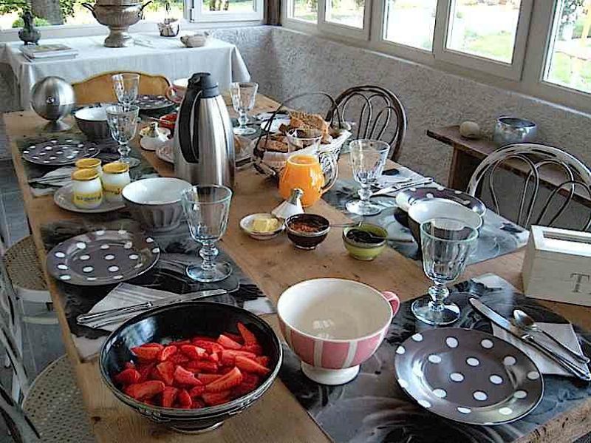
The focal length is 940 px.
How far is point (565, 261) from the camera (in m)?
1.483
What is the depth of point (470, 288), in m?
1.527
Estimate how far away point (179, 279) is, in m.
1.523
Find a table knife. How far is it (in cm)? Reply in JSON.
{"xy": [148, 305], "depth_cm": 143.2}
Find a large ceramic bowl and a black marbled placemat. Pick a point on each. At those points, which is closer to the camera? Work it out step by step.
Large ceramic bowl: at (182, 330), depth ~ 132.3 cm
Black marbled placemat: at (152, 279), depth ~ 152.1 cm
Depths: 132.3 < 152.1
Closer: large ceramic bowl
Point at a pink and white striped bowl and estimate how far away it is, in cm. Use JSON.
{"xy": [335, 325], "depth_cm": 133.9}
